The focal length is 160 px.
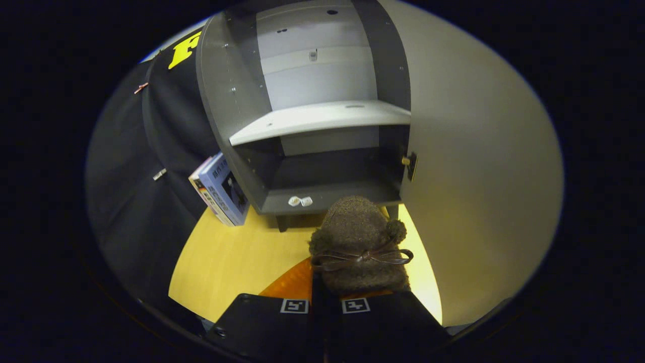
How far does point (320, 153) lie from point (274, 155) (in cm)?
16.6

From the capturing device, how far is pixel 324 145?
558mm

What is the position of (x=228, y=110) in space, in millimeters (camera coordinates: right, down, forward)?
(-188, -170, 242)

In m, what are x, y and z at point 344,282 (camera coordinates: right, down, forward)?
(0.011, 0.069, 0.089)

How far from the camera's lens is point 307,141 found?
546 millimetres

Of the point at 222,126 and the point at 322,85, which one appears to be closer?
the point at 222,126

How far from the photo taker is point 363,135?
0.525 meters

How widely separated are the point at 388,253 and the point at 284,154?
0.547 meters

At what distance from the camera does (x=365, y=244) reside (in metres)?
0.116

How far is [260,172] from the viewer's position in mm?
386

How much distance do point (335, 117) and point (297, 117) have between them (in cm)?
9.1

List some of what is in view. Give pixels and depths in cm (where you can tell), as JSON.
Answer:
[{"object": "fuzzy brown shoe", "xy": [359, 242], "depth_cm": 11.8}, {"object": "yellow wooden floor", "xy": [227, 262]}, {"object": "cabinet door", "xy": [478, 166]}, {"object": "shoe cabinet", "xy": [307, 151], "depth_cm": 57.3}]

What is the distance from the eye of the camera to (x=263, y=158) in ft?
1.338

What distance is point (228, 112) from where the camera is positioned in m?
0.243

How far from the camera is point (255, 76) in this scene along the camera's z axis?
1.067ft

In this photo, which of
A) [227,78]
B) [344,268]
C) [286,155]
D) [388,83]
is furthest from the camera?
[286,155]

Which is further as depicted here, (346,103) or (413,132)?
(346,103)

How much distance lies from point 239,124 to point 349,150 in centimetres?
37.5
